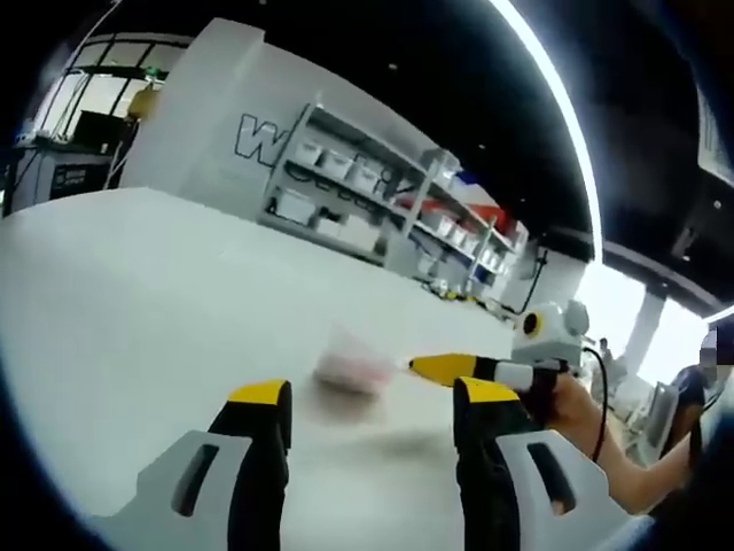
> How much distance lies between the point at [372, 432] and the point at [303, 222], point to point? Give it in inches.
95.8 inches.
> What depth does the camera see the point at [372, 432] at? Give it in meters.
0.186 meters.
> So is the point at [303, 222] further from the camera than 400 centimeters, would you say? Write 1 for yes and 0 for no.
0
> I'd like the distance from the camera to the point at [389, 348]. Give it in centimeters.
38.0 centimeters.
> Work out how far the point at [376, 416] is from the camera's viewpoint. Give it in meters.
0.210 meters.
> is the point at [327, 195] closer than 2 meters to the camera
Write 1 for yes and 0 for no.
0
